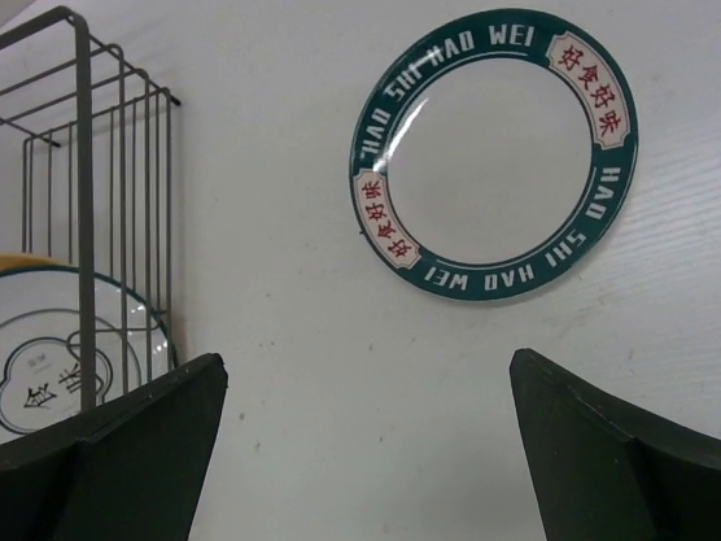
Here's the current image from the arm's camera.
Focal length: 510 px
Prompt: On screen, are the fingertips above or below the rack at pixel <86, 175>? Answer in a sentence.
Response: In the picture, the fingertips are below the rack at pixel <86, 175>.

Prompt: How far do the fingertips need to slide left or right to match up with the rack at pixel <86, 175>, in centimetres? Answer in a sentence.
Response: The left/right displacement of the rack at pixel <86, 175> relative to the tool tip is 20.0 centimetres left.

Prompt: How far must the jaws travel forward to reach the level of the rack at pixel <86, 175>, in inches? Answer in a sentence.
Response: The forward distance from the fingertips along the gripper's pointing direction to the rack at pixel <86, 175> is 8.2 inches.

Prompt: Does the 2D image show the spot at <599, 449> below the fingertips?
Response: Yes.

